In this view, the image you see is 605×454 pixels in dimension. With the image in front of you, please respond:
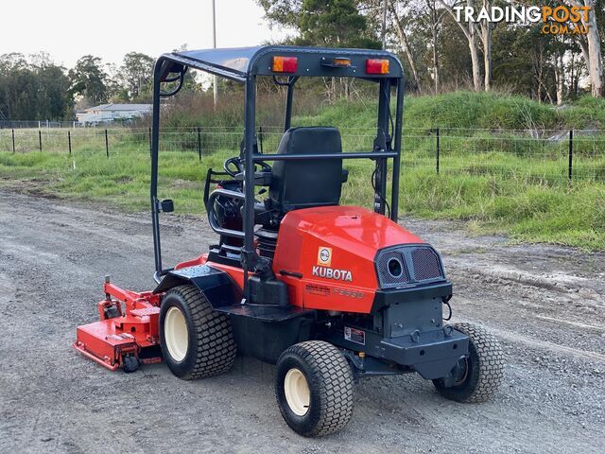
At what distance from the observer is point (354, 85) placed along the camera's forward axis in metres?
34.7

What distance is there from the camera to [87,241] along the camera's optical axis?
1127 centimetres

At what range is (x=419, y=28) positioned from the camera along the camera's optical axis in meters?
42.1

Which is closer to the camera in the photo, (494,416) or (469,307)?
(494,416)

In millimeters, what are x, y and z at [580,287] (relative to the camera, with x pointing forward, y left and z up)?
(8086, -2918, -629)

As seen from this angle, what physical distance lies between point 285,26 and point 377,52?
3801 cm

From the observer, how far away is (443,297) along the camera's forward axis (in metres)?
4.75

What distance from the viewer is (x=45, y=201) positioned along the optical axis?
53.2 feet

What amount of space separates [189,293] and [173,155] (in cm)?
1664

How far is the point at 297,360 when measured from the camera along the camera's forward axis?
4.57 m

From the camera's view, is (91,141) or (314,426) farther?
(91,141)

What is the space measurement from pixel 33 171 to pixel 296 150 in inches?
748

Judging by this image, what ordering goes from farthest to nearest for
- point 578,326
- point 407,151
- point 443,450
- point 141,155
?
1. point 141,155
2. point 407,151
3. point 578,326
4. point 443,450

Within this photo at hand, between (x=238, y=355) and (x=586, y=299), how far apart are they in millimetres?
3757

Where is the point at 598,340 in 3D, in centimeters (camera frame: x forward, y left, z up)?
(645, -248, -94)

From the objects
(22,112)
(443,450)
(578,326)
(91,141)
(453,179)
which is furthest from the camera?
(22,112)

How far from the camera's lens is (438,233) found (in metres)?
11.4

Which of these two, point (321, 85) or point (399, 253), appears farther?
point (321, 85)

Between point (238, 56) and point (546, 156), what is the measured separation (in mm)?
12460

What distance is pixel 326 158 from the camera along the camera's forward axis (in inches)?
201

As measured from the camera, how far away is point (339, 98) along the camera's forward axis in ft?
87.3

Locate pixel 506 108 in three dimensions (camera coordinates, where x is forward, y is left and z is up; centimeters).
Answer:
(2089, -552, 321)

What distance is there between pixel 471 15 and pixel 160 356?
28240 millimetres
